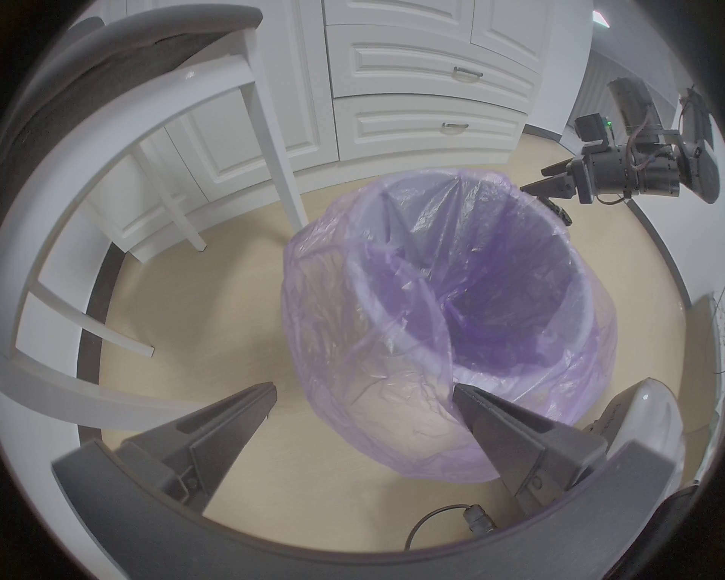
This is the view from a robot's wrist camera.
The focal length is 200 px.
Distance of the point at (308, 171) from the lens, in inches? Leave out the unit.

20.1

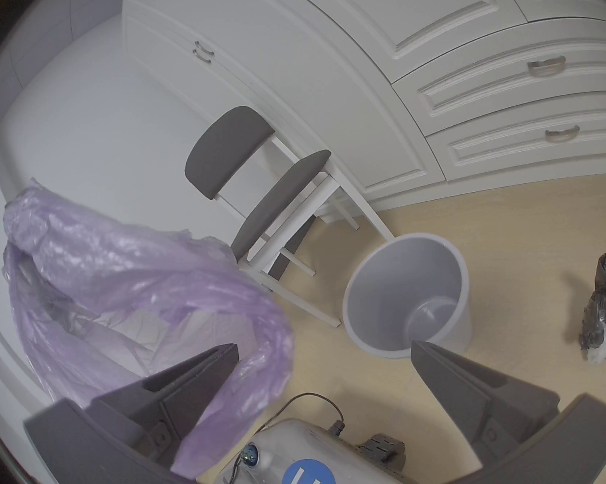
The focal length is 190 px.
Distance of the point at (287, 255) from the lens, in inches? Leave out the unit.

35.7

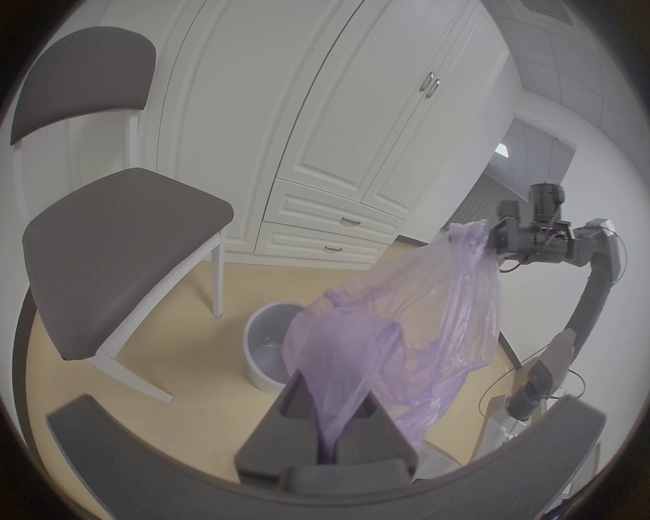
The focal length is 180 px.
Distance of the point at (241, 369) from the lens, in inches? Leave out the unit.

18.7

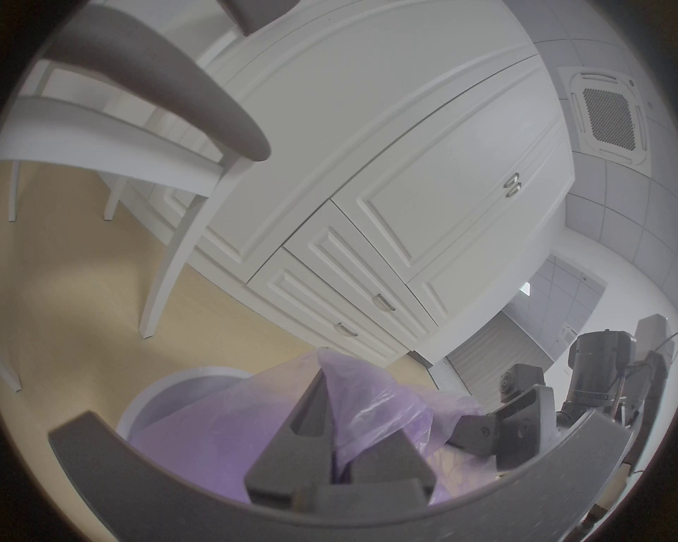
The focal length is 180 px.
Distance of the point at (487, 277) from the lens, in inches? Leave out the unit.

28.0

